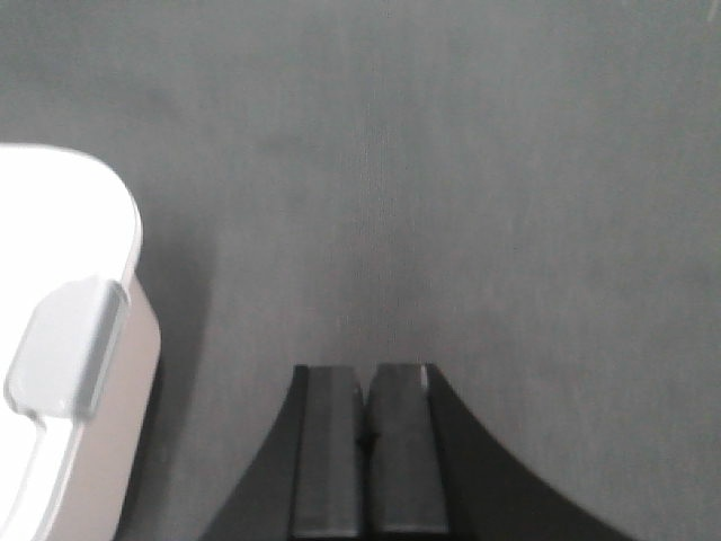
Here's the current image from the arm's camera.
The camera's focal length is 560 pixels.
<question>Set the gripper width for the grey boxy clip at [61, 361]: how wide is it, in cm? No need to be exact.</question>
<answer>4 centimeters</answer>
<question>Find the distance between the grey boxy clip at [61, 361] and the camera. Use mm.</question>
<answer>238 millimeters</answer>
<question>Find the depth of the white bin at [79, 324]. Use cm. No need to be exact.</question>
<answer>25 centimeters</answer>
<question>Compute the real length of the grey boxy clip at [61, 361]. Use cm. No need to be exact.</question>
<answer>6 centimeters</answer>
